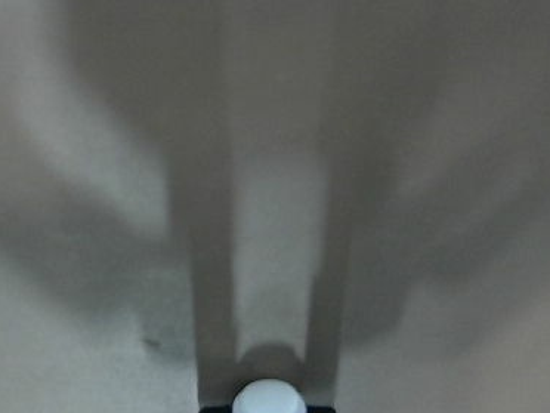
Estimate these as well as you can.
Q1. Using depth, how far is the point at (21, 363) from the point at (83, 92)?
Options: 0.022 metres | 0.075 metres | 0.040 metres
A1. 0.075 metres

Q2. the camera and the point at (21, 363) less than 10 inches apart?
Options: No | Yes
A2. Yes

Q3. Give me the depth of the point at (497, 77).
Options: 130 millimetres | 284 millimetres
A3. 130 millimetres

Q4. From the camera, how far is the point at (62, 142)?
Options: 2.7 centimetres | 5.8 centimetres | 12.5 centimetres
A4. 12.5 centimetres

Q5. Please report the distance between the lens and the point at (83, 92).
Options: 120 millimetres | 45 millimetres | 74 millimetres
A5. 120 millimetres

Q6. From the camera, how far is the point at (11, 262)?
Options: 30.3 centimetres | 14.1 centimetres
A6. 14.1 centimetres

